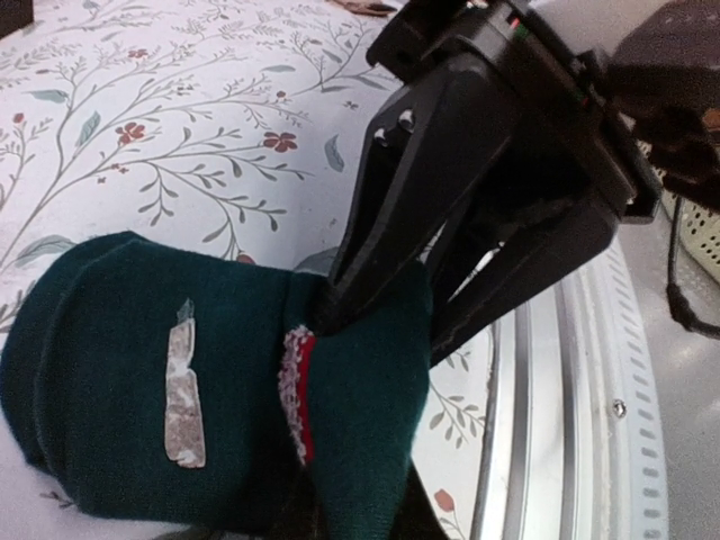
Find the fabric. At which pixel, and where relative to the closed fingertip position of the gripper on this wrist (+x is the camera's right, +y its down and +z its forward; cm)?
[349,506], offset (-0.2, -0.7, -3.2)

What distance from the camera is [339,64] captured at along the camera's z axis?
262 millimetres

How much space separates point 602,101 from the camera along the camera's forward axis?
8.8cm

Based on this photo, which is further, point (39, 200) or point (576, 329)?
point (576, 329)

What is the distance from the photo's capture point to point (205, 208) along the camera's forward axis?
0.140 m

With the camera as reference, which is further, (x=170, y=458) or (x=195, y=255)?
(x=195, y=255)

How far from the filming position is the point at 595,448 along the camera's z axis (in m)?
0.135

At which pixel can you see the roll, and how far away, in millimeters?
[146,384], 88 millimeters

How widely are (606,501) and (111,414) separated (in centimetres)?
18.6

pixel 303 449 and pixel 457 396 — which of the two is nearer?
pixel 303 449

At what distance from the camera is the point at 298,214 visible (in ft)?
0.511

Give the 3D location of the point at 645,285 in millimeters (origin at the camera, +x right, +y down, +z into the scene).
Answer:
(223, 16, 239)

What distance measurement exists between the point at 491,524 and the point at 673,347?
21.3cm

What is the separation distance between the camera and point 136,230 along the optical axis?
4.85 inches

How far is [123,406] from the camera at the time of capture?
0.267 ft

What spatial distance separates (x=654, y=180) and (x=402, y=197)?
0.286 ft

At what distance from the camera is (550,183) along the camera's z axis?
0.099 meters

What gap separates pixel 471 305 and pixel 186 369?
8.0cm

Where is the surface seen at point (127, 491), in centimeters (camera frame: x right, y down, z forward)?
(-5.4, 5.3, 6.9)
